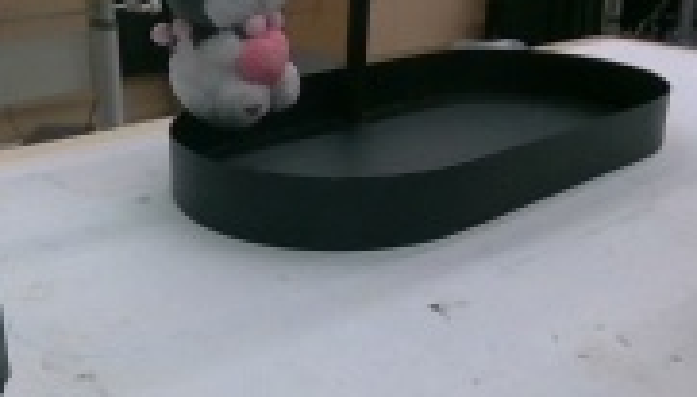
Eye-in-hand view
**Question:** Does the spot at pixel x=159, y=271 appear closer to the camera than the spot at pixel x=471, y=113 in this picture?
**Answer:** yes

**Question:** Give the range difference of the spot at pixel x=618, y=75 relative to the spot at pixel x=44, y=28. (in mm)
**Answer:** approximately -1535 mm

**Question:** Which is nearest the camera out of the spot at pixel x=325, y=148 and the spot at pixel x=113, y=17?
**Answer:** the spot at pixel x=325, y=148

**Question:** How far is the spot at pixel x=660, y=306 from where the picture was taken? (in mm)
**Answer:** approximately 290 mm

